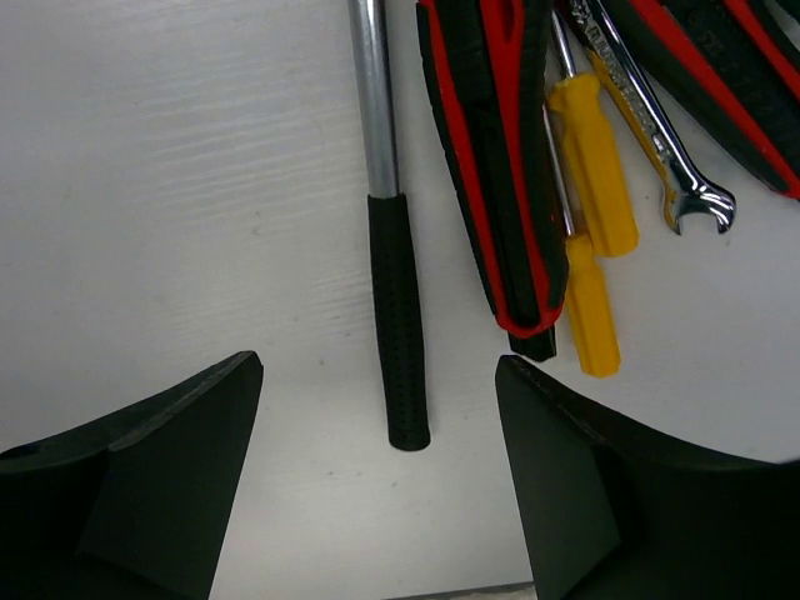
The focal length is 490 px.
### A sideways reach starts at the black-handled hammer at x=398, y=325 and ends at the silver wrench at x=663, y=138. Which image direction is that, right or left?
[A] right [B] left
A

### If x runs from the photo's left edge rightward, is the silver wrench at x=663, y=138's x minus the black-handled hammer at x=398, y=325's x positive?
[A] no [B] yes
B

